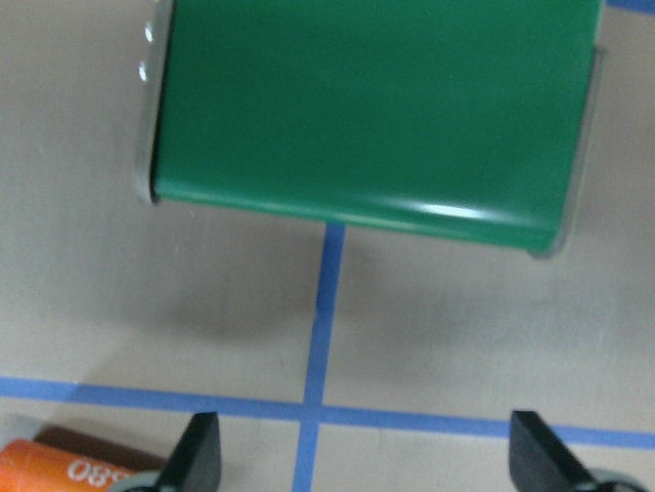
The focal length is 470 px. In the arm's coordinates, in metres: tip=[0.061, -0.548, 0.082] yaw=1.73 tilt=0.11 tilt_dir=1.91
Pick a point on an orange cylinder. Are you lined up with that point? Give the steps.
Orange cylinder: at (33, 466)
Spot straight below the gripper: (336, 344)
Gap right in the image ~ -0.137 m
Gap up in the image ~ -0.040 m
Image right, in the arm's axes = (cos(yaw), sin(yaw)) = (cos(1.73), sin(1.73)) = (-0.159, 0.987)
Image up, in the arm's axes = (-sin(yaw), cos(yaw)) = (-0.987, -0.159)
Move = gap right * image right + gap up * image up = -0.137 * (-0.159, 0.987) + (-0.040) * (-0.987, -0.159) = (0.061, -0.129) m
Target = tip + move = (0.061, -0.548) + (0.061, -0.129) = (0.122, -0.677) m
Distance to move = sqrt(0.061**2 + (-0.129)**2) = 0.143 m
Lined up (within 0.02 m)? 0.143 >= 0.02, so no
